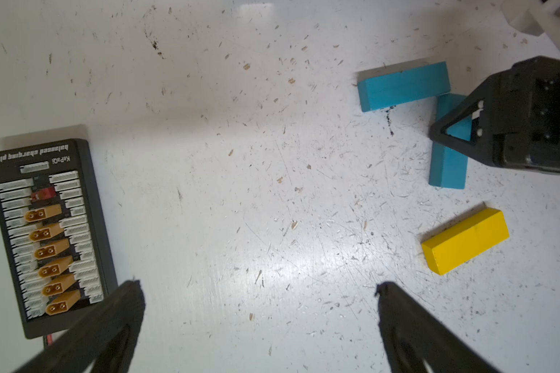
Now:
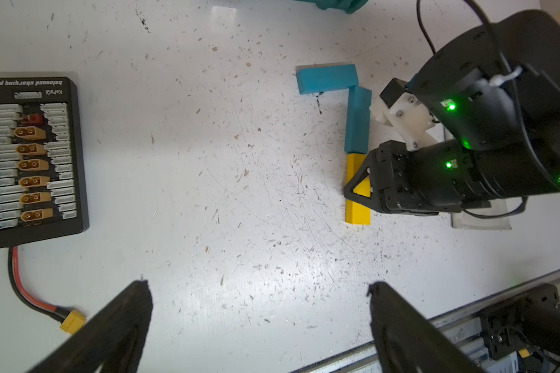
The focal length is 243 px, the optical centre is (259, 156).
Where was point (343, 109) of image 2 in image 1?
[424, 125]
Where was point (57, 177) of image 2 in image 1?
[79, 258]
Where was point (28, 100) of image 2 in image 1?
[36, 172]
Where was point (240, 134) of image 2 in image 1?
[284, 176]
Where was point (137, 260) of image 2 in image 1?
[175, 333]
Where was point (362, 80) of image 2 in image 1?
[454, 81]
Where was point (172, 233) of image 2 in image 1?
[210, 301]
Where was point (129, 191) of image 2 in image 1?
[159, 257]
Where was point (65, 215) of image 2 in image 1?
[91, 299]
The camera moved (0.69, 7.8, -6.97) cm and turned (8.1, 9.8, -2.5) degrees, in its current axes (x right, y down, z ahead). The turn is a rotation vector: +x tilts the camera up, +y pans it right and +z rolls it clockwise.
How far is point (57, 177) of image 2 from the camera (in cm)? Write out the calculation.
In image 1: (79, 258)
Lens distortion: small, but non-square pixels can throw off triangulation
Depth by eye ~ 23.0 cm
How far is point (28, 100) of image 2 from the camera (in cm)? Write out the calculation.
In image 1: (36, 172)
Lens distortion: small
With the camera's turn undone = (36, 172) rotated by (-8.1, -9.8, 2.5) degrees = (-63, 201)
Shift in y = 201 - 100 = 101 px
Pixels from centre = 201 - 156 = 45 px
Depth = (focal length * move down - pixels from centre * move ahead) / shift = (243 * 7.8 - 45 * (-6.97)) / 101 = (1895.4 - (-313.65)) / 101 = 2209.05 / 101 = 21.9 cm
